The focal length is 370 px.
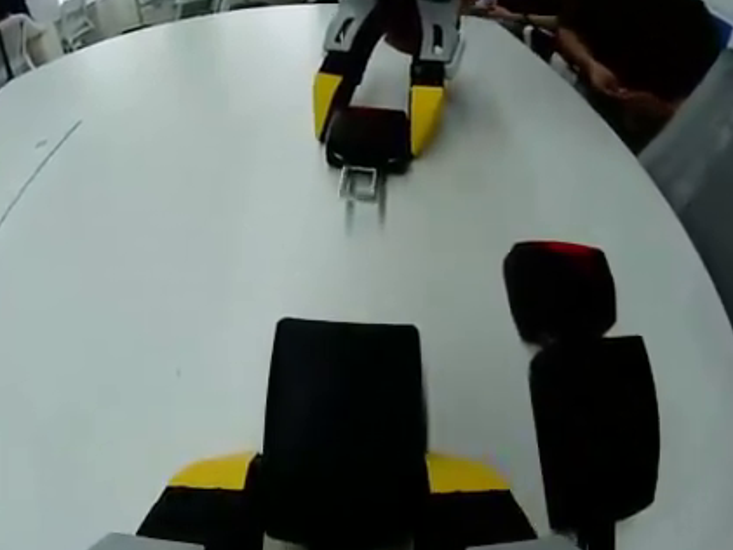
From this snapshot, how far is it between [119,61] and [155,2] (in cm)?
402.9

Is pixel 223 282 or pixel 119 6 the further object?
pixel 119 6

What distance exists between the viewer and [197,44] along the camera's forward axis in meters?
0.408

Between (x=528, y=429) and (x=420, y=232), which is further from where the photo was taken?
(x=420, y=232)

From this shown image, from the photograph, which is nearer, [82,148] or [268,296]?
[268,296]

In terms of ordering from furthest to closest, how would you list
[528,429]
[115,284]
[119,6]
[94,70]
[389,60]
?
[119,6] > [94,70] > [389,60] > [115,284] > [528,429]

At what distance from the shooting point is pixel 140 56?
40.0 cm

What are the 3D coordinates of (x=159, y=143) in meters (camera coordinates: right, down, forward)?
(-0.159, -0.104, 0.242)

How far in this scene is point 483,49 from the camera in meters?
0.418

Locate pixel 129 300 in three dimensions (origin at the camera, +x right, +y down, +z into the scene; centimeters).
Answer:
(-11.8, 1.2, 15.8)

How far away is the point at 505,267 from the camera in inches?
6.75

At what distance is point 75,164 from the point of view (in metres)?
0.231

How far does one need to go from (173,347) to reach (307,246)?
0.270ft

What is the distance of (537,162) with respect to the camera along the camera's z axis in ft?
0.817

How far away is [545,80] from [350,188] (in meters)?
0.340

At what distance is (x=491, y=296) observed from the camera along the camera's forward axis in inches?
6.79

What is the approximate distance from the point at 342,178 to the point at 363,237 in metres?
0.047

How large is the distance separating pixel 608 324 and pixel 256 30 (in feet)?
1.799

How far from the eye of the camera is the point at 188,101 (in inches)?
11.27

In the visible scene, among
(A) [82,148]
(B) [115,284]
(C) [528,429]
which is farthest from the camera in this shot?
(A) [82,148]

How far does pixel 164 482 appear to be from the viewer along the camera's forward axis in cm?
10.9

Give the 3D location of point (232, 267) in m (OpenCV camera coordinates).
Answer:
(-0.066, -0.004, 0.174)

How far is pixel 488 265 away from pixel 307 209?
102mm
